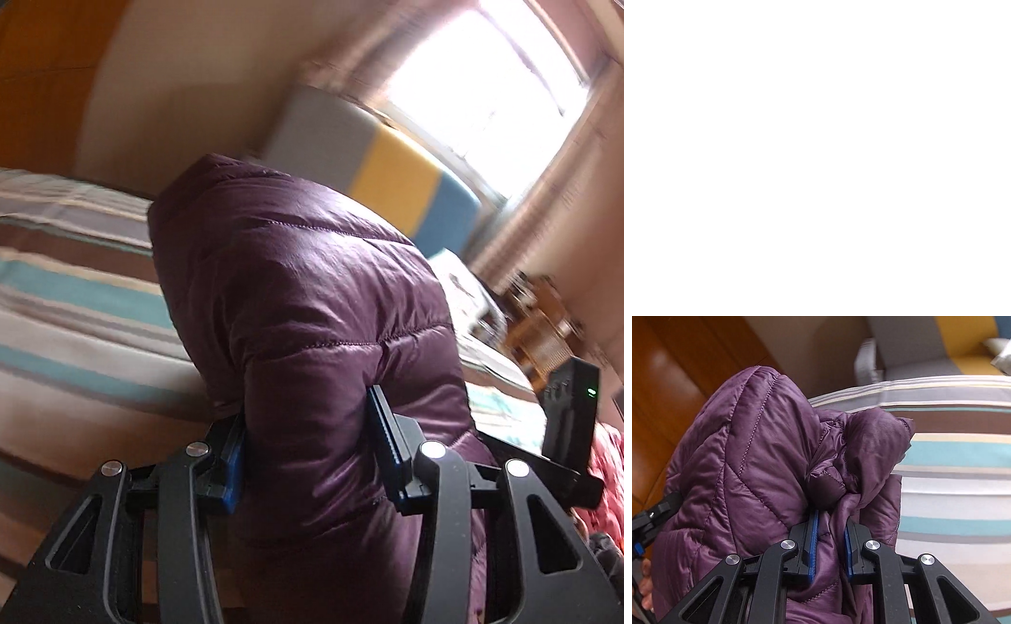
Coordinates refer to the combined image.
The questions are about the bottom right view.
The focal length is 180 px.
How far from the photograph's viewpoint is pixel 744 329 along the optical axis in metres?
1.079

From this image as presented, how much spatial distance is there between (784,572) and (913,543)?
0.128 meters

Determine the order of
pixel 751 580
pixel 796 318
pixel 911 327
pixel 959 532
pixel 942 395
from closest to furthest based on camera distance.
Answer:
pixel 751 580 < pixel 959 532 < pixel 942 395 < pixel 911 327 < pixel 796 318

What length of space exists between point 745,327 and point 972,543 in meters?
1.816

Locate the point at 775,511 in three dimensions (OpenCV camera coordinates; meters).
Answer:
(-0.028, 0.025, 0.105)

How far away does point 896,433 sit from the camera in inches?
4.38

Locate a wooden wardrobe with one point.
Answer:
[654,368]

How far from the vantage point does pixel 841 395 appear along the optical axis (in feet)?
1.311

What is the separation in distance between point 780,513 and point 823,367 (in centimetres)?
150.1

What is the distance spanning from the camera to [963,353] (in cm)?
55.8

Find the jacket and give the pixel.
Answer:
[747, 458]

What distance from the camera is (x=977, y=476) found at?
0.139 m

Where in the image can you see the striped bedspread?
(990, 493)

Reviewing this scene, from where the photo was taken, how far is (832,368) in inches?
51.28

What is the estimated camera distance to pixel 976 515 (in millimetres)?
121

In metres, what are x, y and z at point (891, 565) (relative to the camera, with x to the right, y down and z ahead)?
(0.029, 0.040, 0.064)

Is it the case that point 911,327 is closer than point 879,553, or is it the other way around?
point 879,553

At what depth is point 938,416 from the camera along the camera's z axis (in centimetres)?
21.4

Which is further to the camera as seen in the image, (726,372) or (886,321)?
(726,372)

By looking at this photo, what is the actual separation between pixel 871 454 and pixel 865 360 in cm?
61.7
